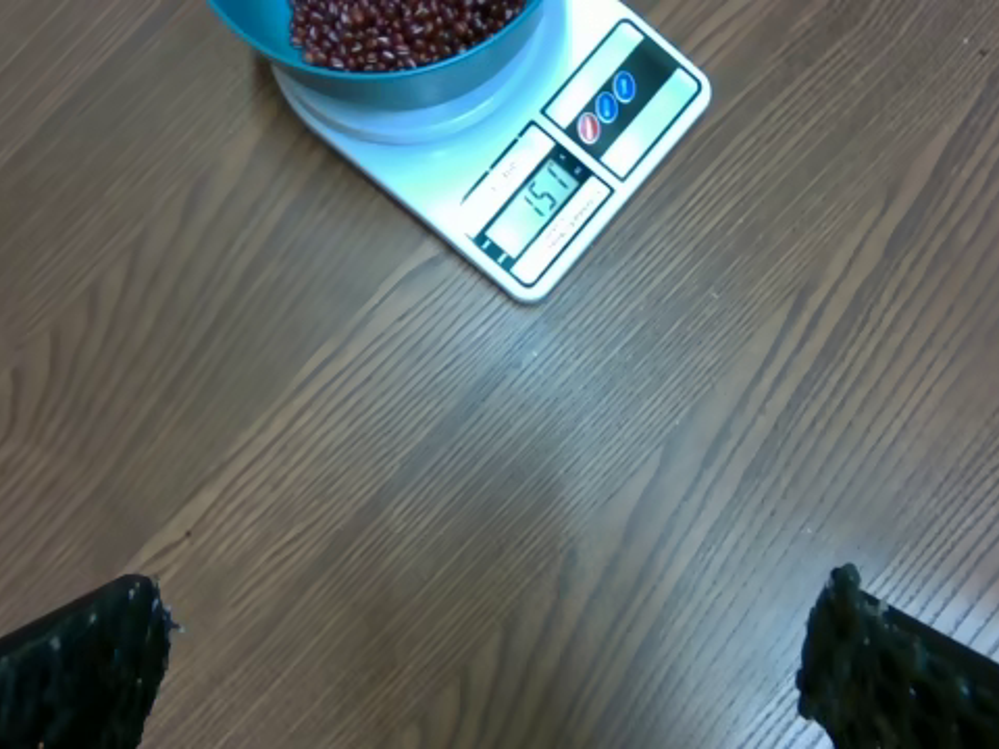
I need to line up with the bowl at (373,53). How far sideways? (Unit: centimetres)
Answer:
left by 5.8
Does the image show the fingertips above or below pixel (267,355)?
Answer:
below
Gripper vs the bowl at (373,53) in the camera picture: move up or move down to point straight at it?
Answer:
up
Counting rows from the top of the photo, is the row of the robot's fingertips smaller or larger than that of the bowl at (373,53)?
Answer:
larger
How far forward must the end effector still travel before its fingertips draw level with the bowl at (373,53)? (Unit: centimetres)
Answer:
28.0
